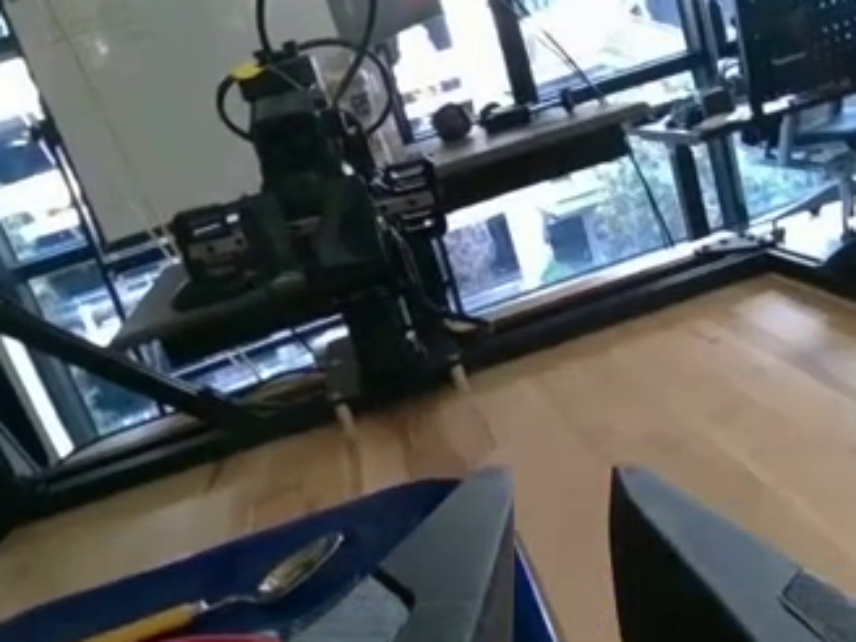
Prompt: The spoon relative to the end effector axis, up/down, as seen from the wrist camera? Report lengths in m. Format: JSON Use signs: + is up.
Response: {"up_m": -0.235}

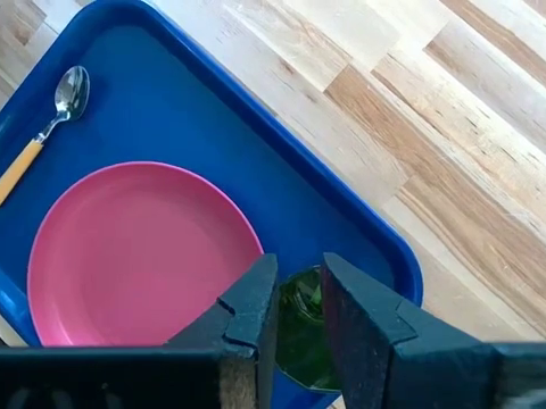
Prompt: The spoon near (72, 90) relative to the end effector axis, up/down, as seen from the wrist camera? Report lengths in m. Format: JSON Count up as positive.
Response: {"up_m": 0.034}

